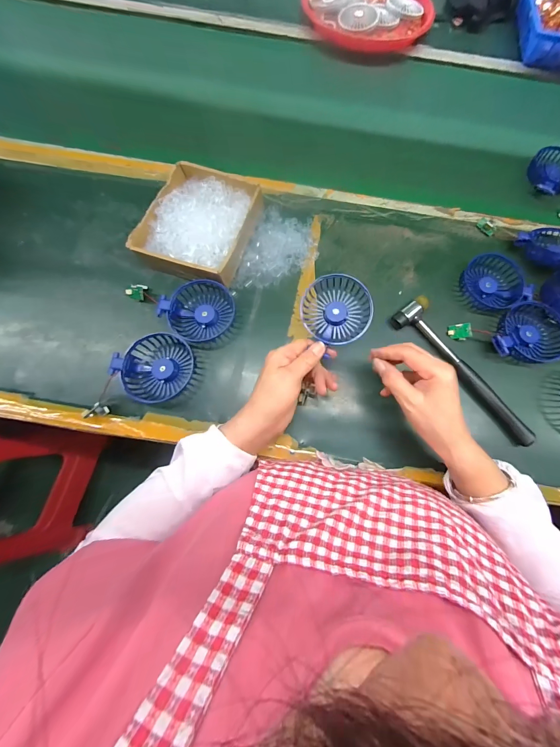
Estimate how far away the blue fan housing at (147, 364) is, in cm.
40.0
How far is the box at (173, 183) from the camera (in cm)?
46.2
